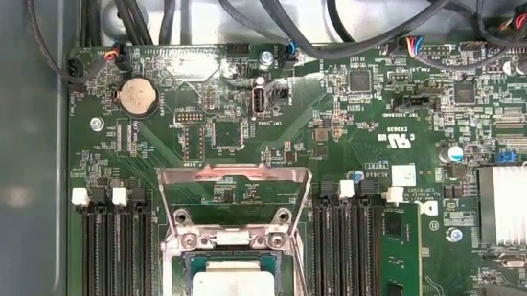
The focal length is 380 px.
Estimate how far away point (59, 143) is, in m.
0.204
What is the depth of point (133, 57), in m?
0.212
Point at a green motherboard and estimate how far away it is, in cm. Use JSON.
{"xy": [349, 158], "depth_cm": 20.8}
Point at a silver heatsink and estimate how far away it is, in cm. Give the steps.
Pixel: (502, 183)
Endpoints: (502, 166), (502, 244)
Size in the image = 244 - 166 = 78 px
Actual size ≈ 4.1 cm
Depth = focal length * actual size / size in the image = 380 * 4.1 / 78 = 20.0 cm
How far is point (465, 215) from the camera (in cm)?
20.6
